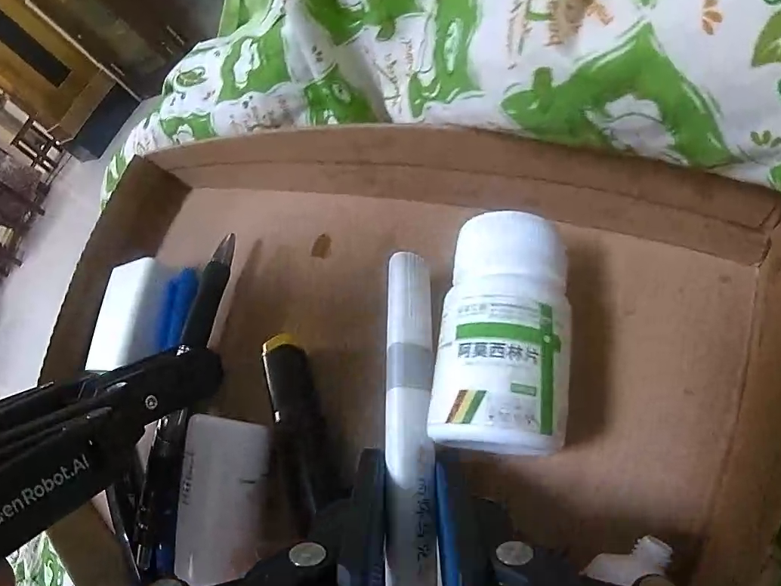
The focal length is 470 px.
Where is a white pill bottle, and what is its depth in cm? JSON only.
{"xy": [501, 376], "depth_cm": 10.5}
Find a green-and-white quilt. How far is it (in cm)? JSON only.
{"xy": [707, 32], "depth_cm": 5.8}
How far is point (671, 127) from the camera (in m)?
0.077
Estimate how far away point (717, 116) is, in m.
0.069
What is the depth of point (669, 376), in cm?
11.9
